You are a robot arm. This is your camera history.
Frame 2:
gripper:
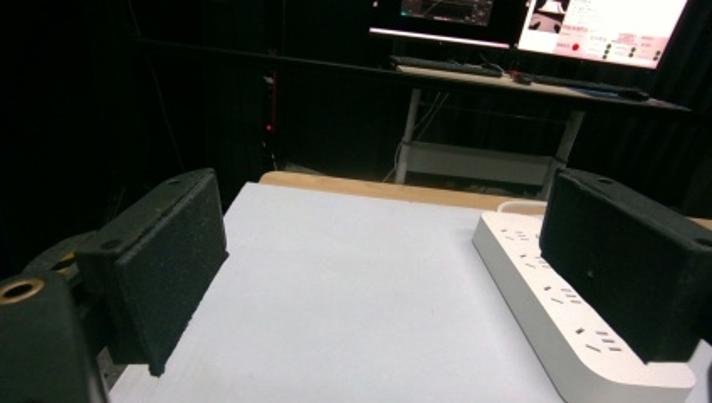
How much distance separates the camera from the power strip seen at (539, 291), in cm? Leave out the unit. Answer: 27.0
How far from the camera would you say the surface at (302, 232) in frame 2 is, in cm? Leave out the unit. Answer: 36.4
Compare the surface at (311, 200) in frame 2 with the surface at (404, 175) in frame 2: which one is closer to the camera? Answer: surface at (311, 200) in frame 2
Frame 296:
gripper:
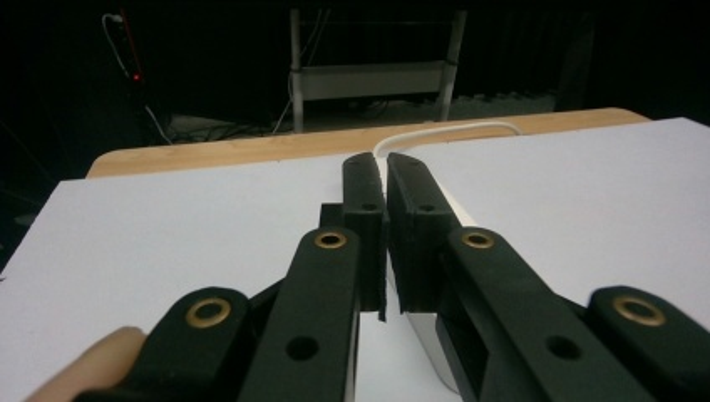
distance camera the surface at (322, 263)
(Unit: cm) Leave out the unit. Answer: 6.8
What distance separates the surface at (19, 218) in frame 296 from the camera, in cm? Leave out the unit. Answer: 115.0
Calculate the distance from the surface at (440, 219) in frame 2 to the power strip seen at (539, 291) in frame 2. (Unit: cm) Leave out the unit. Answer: 16.9
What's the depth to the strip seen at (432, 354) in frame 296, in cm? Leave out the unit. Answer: 20.7
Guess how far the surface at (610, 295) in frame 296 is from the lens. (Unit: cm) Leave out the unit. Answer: 6.1
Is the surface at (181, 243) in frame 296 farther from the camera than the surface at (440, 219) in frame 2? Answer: No
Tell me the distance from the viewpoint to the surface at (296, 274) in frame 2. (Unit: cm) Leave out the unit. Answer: 30.3
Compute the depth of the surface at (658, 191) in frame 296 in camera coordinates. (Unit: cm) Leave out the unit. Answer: 37.6
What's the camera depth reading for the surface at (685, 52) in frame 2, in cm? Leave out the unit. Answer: 210.6
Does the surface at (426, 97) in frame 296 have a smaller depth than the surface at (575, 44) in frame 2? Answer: No
